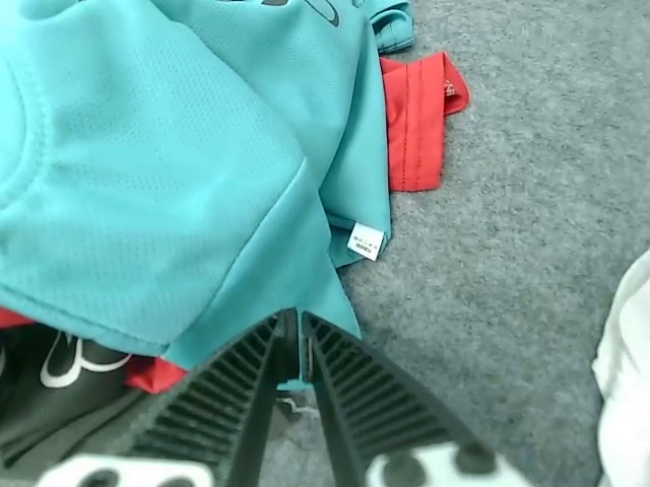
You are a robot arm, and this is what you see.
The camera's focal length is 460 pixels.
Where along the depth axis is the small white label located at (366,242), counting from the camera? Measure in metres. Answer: 0.192 m
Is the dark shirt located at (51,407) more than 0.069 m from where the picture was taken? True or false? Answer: true
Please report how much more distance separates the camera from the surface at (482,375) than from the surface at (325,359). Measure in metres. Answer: 0.081 m
